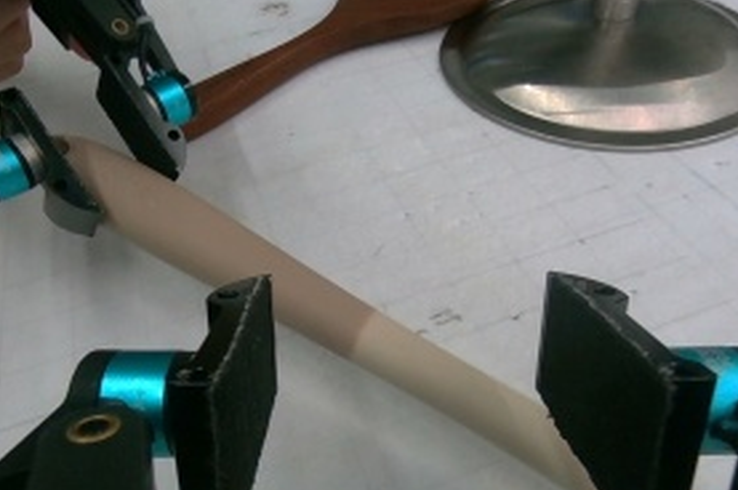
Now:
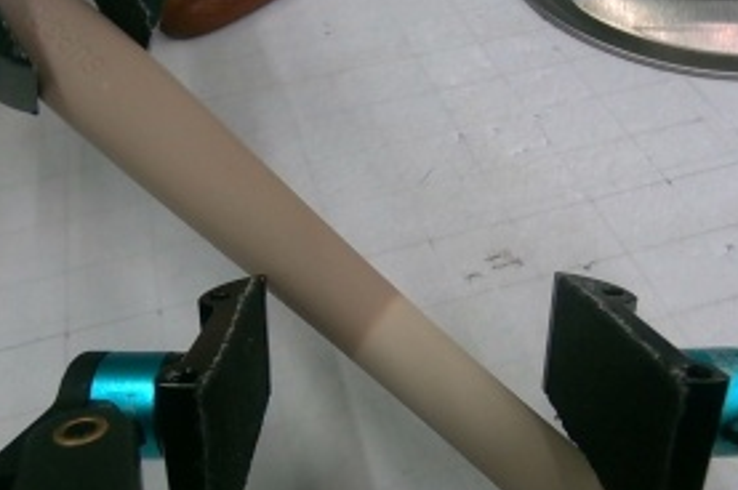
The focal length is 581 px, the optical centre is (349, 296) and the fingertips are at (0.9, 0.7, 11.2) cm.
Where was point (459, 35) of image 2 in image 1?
[402, 129]
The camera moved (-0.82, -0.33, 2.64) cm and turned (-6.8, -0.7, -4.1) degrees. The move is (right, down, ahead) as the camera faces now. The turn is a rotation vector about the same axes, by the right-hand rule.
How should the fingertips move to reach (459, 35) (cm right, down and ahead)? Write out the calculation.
Match in image 1: (402, 129)
Lens distortion: small
Without the rotation = (402, 129) rotated by (6.8, 0.7, 4.1) degrees = (426, 56)
Disparity in x = 426 - 459 = -33 px
Pixels from centre = 426 - 349 = 77 px
Depth = (focal length * move right - pixels from centre * move ahead) / disparity = (581 * (-0.82) - 77 * 2.64) / (-33) = (-476.42 - 203.28) / (-33) = -679.7 / (-33) = 20.6 cm
Right of the camera = (x - centre x) * depth / focal length = (459 - 349) * 20.6 / 581 = 3.9 cm
Down from the camera = (y - centre y) * depth / focal length = (35 - 296) * 20.6 / 581 = -9.3 cm
From the fingertips = (right, down, depth) - fingertips = (3.9, -9.3, 20.6) - (0.9, 0.7, 11.2) = (3.0, -10.0, 9.4) cm
Would closing now pinch that exact spot? no
